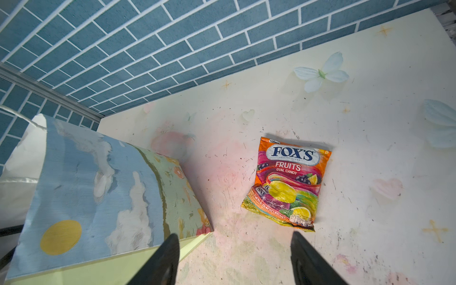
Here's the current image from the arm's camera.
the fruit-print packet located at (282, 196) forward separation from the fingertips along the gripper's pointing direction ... 15 centimetres
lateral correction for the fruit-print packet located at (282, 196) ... right
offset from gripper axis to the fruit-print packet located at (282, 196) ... right: 9 centimetres, down: 10 centimetres
